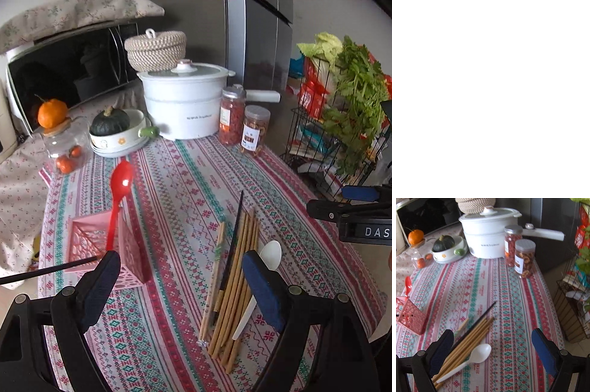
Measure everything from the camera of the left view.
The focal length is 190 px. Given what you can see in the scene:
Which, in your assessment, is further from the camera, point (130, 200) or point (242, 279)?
point (130, 200)

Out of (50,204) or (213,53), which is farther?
(213,53)

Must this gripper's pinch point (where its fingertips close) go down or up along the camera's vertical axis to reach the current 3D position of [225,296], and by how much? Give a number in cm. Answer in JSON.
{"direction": "down", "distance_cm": 10.1}

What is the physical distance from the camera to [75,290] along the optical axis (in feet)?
0.212

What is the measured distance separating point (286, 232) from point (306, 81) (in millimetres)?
437

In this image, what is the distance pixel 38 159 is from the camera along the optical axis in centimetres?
44.7

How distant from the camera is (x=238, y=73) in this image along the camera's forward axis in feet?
1.848

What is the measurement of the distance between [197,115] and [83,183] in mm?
322

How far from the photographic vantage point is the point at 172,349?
18.3 centimetres

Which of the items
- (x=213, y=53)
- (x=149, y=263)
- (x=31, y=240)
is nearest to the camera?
(x=149, y=263)

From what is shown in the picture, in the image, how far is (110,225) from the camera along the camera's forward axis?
21.3 cm

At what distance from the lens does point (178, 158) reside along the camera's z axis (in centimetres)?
44.0

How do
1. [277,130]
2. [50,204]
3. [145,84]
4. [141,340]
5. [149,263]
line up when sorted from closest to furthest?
[141,340], [149,263], [50,204], [145,84], [277,130]

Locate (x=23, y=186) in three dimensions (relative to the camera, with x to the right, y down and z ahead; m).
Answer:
(-0.581, -0.040, 0.423)

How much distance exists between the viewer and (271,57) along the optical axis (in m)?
0.692

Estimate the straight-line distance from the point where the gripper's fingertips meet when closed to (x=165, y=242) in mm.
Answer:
176

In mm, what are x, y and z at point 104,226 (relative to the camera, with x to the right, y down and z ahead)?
(-125, 42, 227)

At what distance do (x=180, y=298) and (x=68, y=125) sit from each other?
0.462 meters

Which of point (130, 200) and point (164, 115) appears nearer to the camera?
point (130, 200)

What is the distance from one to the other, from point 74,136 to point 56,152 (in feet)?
0.235

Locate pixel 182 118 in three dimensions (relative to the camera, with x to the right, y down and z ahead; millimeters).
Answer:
(-32, -192, 427)

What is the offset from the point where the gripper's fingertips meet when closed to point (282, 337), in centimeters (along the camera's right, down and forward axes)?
(4.3, 1.1, -8.1)

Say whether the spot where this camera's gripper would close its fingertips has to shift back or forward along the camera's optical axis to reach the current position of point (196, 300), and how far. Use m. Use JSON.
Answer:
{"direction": "forward", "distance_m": 0.105}

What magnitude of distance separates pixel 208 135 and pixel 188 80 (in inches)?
7.31

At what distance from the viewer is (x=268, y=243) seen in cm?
27.8

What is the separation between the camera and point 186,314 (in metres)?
0.219

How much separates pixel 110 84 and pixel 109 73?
4.5 cm
